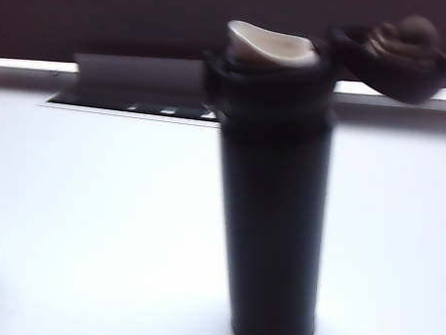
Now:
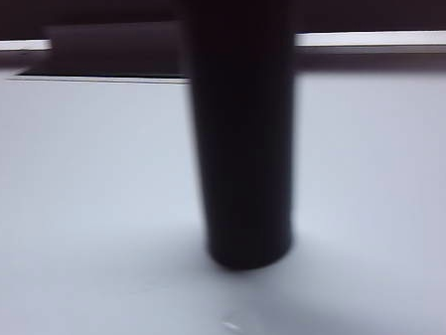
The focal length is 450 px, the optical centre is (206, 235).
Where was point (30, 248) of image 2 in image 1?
[64, 311]
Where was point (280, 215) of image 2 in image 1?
[305, 312]
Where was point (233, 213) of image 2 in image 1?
[261, 310]
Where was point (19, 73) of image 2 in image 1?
[50, 98]
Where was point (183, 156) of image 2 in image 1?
[209, 216]
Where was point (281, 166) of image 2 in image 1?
[309, 274]
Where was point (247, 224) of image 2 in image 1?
[274, 320]
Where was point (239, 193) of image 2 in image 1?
[269, 295]
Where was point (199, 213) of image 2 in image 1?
[224, 285]
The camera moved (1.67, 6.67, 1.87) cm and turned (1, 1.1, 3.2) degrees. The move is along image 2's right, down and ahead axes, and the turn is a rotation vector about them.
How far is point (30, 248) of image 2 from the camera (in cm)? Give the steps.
Match in image 1: (64, 311)
Lens distortion: small
Without the rotation = (64, 311) rotated by (-1, -1.1, -3.2) degrees = (59, 328)
Shift in y = 328 - 248 = 80 px
Pixels from centre = 328 - 235 = 93 px
Depth = (focal length * move down - pixels from centre * move ahead) / shift = (450 * 6.67 - 93 * 1.87) / 80 = (3001.5 - 173.91) / 80 = 2827.59 / 80 = 35.3 cm
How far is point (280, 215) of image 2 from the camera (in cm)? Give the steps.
Match in image 1: (305, 312)
Lens distortion: small
Without the rotation = (305, 312) rotated by (-1, -1.1, -3.2) degrees = (301, 314)
Shift in y = 314 - 215 = 99 px
Pixels from centre = 314 - 235 = 79 px
Depth = (focal length * move down - pixels from centre * move ahead) / shift = (450 * 6.67 - 79 * 1.87) / 99 = (3001.5 - 147.73) / 99 = 2853.77 / 99 = 28.8 cm
